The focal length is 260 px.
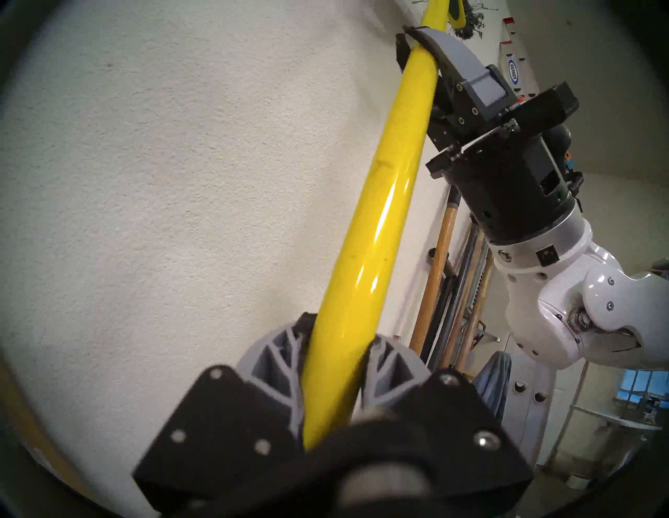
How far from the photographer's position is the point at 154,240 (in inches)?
9.78

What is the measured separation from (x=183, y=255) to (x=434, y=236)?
2.350 feet

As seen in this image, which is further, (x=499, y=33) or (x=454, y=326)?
(x=499, y=33)

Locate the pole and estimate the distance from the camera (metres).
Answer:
[362,271], 0.110 metres

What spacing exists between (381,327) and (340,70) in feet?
1.86

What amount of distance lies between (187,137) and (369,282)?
0.860ft

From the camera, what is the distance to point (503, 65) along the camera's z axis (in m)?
1.11

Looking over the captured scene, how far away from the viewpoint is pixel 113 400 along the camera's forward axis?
0.764 ft

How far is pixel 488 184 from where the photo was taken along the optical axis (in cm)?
16.8

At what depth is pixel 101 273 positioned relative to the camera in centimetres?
21.5

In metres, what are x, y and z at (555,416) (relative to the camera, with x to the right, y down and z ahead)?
(2.087, 1.486, 1.869)

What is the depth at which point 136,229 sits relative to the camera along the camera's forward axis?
23.4cm

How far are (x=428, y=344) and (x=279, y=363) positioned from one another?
33.28 inches

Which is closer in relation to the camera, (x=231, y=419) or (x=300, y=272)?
(x=231, y=419)

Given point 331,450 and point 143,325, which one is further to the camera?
point 143,325

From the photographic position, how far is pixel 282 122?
0.33m

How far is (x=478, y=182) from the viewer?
0.568 feet

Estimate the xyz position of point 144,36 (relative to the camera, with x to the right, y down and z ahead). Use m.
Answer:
(-0.188, -0.221, 0.189)
